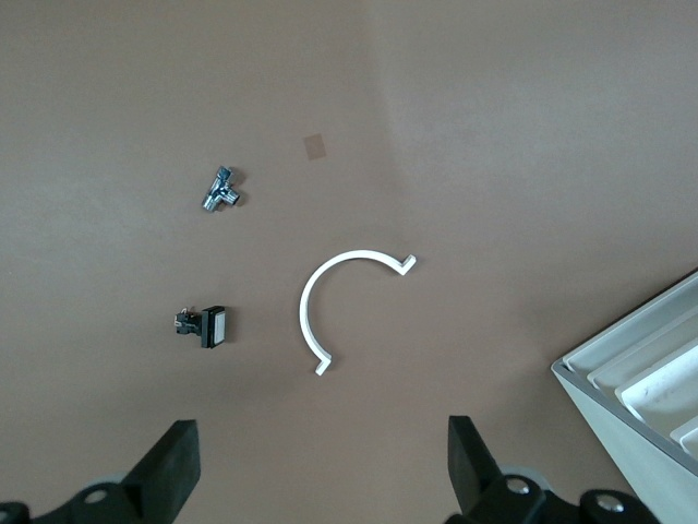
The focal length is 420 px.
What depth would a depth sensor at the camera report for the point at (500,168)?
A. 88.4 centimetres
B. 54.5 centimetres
B
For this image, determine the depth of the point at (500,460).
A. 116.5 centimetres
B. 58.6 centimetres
B
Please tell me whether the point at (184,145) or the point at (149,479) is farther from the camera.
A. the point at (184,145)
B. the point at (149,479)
A
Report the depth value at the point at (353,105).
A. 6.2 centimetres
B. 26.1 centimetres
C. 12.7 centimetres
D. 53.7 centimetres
D
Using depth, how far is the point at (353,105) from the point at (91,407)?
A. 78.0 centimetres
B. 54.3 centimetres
B
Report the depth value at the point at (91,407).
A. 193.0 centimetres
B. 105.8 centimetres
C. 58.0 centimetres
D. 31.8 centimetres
C
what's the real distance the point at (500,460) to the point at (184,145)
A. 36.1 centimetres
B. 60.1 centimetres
B
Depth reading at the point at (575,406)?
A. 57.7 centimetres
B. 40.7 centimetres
A
